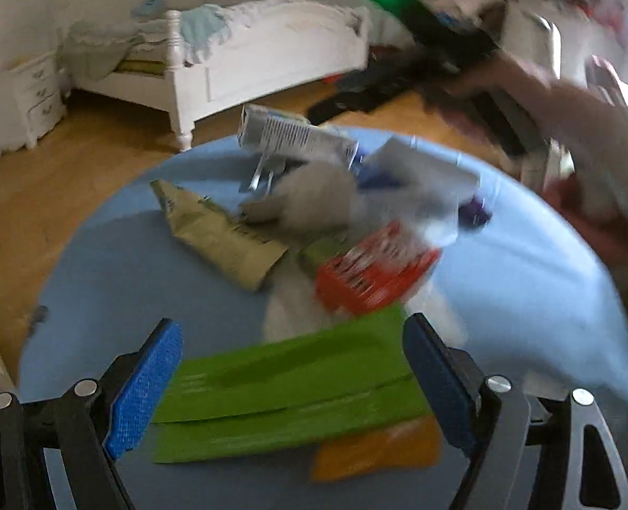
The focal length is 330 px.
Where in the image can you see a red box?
(374, 274)

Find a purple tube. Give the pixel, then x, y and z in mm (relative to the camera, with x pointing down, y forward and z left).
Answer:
(474,213), at (-41, 313, -171)

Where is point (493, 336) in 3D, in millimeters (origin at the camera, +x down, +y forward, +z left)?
(67, 227, -145)

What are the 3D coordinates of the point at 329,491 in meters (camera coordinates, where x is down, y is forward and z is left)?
(0.132, 0.145, -0.011)

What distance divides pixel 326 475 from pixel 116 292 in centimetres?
19.7

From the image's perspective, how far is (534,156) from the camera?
0.224 metres

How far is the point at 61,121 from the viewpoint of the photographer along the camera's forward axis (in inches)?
70.23

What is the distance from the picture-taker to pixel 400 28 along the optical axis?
2732 mm

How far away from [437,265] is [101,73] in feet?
7.278

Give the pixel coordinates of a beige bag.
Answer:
[221, 237]

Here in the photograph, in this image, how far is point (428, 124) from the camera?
1.976 m

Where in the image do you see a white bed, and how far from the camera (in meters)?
[247,57], 1.440 meters

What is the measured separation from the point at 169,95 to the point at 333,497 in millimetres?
1529

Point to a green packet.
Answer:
(289, 395)

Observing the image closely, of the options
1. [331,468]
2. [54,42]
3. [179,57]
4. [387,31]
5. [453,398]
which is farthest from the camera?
[387,31]

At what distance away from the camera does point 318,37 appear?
1.826 meters

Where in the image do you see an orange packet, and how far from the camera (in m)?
(374,453), 0.159 m

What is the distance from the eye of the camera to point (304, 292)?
0.245m

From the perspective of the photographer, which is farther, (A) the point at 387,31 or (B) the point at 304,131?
(A) the point at 387,31

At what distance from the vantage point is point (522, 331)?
231mm

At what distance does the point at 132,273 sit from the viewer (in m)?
0.232

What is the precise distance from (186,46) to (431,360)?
1471mm

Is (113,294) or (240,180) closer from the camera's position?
(113,294)
